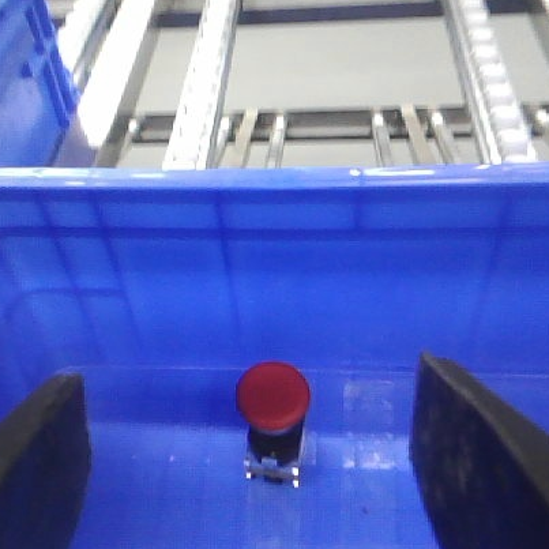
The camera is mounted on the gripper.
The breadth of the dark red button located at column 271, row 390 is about 3.6 centimetres.
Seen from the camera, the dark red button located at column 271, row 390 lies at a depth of 33.6 centimetres.
